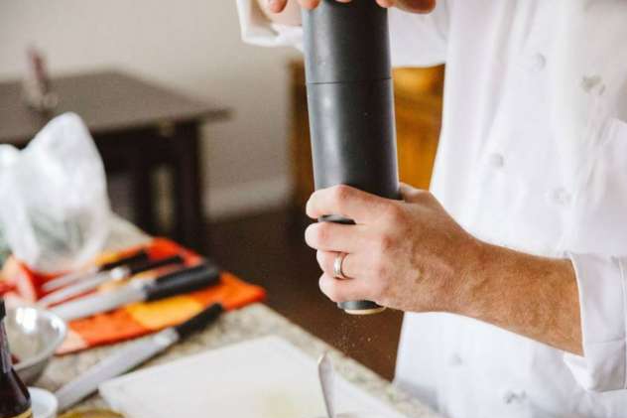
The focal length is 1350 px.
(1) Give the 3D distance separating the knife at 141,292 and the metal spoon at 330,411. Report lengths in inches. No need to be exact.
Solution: 17
